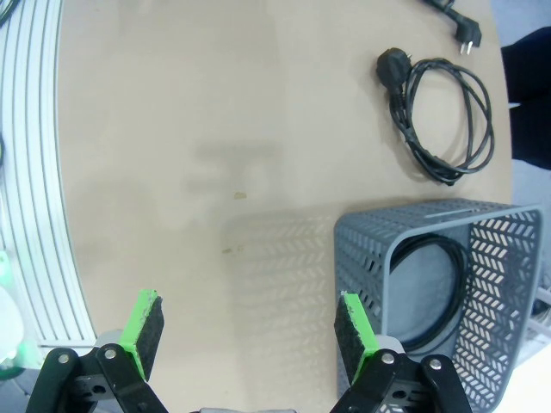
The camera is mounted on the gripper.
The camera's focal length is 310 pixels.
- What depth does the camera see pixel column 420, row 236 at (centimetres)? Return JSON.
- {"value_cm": 35.5}
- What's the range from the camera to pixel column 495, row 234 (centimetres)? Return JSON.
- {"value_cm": 32.4}
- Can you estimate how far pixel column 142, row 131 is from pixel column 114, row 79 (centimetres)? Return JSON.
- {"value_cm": 6.4}
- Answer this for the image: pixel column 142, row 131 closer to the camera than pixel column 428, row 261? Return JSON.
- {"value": true}
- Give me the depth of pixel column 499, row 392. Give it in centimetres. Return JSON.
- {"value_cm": 29.9}
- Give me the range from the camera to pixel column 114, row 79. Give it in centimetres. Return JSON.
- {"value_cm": 26.7}
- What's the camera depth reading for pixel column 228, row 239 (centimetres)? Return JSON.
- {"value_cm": 31.7}
